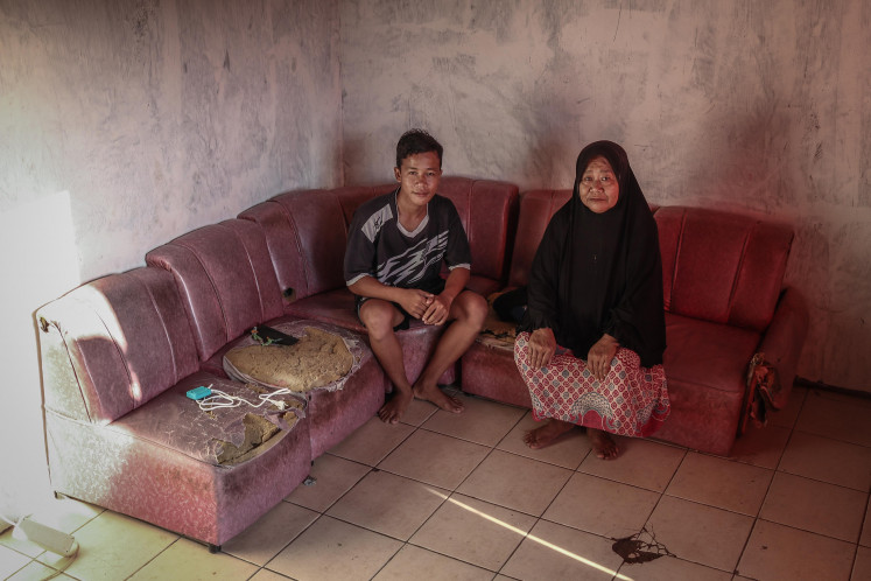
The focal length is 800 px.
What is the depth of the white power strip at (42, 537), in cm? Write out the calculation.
Opposite edges: (15, 523), (78, 550)
Physical size ≈ 24.5 cm
Apparent size = sqrt((78 - 15)^2 + (550 - 523)^2) = 69 px
Depth = focal length * physical size / apparent size = 800 * 24.5 / 69 = 284.1 cm
